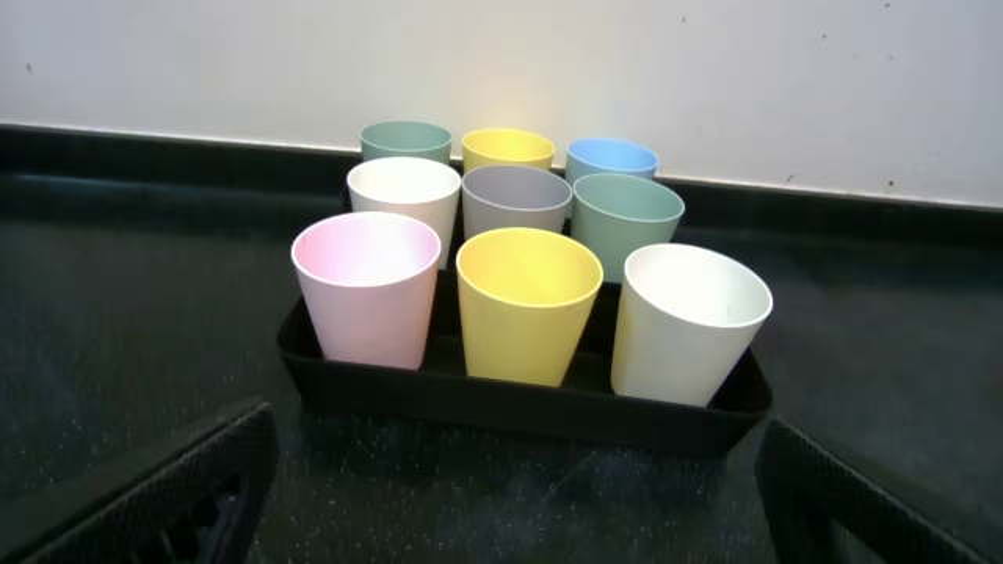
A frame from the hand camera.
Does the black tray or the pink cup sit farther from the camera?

The pink cup.

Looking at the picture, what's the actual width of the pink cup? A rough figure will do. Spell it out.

Sixty-six millimetres.

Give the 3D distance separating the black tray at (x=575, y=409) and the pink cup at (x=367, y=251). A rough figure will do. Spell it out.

One hundred forty-six millimetres.

